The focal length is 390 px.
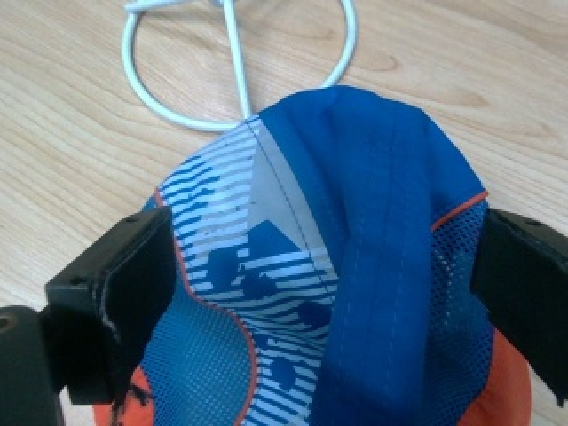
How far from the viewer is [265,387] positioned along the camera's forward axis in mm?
137

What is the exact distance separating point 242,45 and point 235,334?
170 millimetres

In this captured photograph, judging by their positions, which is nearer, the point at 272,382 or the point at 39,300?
the point at 272,382

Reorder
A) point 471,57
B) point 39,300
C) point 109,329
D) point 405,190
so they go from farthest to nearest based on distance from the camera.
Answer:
1. point 471,57
2. point 39,300
3. point 405,190
4. point 109,329

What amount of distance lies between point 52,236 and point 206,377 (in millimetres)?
116

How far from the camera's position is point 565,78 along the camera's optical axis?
0.204 m

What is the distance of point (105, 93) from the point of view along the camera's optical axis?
0.736ft

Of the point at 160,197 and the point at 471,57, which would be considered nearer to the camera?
the point at 160,197

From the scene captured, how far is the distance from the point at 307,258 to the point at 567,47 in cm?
20.8

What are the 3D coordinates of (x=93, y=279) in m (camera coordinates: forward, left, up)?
(0.065, 0.032, -0.011)

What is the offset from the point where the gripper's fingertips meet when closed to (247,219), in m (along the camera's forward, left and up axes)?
(0.007, 0.020, 0.004)

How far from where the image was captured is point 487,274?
0.090m

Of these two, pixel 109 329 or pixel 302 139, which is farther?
pixel 302 139

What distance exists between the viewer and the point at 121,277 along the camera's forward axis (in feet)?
0.234

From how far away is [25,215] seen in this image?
0.201 m

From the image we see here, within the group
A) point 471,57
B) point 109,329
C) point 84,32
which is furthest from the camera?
point 84,32

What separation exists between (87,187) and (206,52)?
0.103 m

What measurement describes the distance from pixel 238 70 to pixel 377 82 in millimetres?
78

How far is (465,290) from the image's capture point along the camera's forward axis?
12.3 centimetres

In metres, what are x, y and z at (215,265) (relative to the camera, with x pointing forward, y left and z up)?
(0.121, 0.021, -0.016)

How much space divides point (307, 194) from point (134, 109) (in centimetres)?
14.9

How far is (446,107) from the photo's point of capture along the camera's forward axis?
0.671ft

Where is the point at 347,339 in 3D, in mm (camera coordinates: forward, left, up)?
(82, -13, -27)

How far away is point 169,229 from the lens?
95mm

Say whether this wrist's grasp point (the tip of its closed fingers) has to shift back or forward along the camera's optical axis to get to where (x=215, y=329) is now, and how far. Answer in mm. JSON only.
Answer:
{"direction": "forward", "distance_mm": 29}

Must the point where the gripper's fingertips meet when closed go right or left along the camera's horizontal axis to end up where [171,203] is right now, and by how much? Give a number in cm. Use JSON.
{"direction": "left", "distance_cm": 4.8}

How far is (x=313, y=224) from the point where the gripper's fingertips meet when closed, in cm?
0.3
